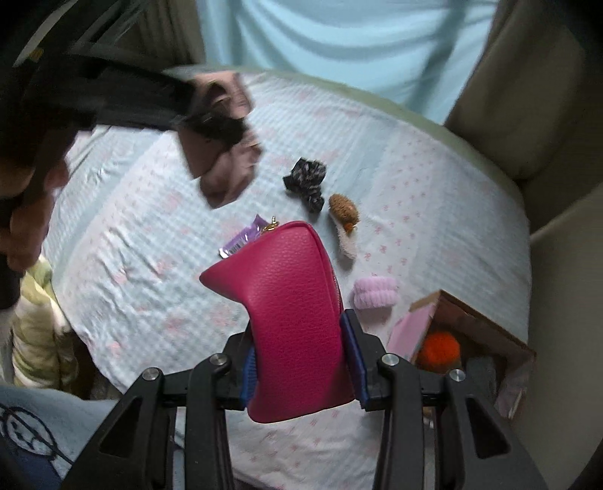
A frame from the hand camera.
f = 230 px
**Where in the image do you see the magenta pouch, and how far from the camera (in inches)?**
<297, 320>, 3.9 inches

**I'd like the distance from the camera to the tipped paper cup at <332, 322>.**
I can't see the tipped paper cup here.

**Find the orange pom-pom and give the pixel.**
<439, 348>

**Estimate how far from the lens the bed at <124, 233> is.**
17.7 inches

